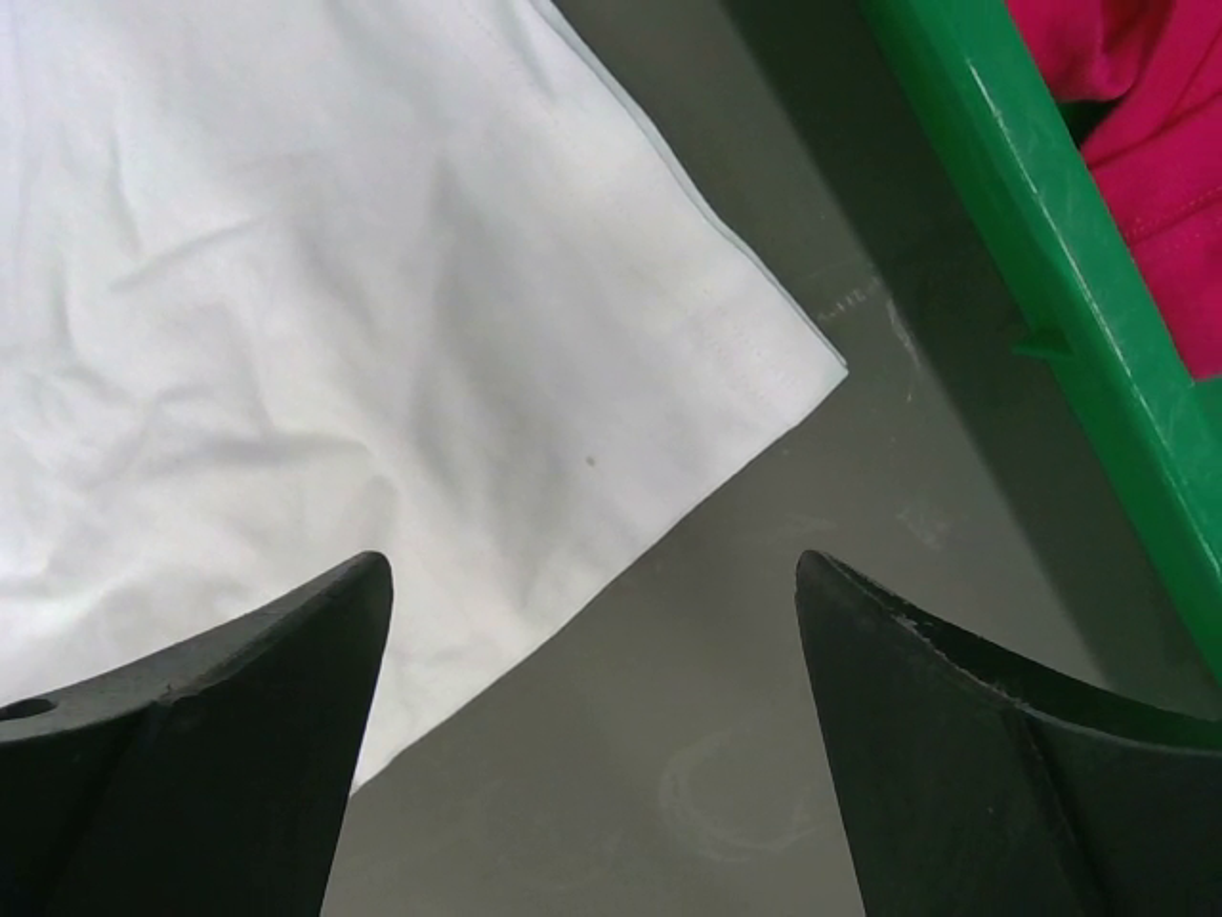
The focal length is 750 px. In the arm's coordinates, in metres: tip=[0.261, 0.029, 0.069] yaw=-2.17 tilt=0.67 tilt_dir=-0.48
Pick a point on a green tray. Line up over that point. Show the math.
Green tray: at (957, 52)
Going straight down, the gripper lands at: (613, 495)
Offset right in the picture: about 0.059 m
Offset up in the picture: about 0.091 m
Picture right, in the arm's axes = (cos(yaw), sin(yaw)) = (cos(-2.17), sin(-2.17)) = (-0.564, -0.826)
Picture up, in the arm's axes = (-sin(yaw), cos(yaw)) = (0.826, -0.564)
Move = offset right * picture right + offset up * picture up = 0.059 * (-0.564, -0.826) + 0.091 * (0.826, -0.564) = (0.042, -0.100) m
Goal = tip + move = (0.261, 0.029) + (0.042, -0.100) = (0.303, -0.071) m
Distance to move = sqrt(0.042^2 + (-0.100)^2) = 0.108 m
Lined up before moving (within 0.02 m)? 0.108 >= 0.02, so no
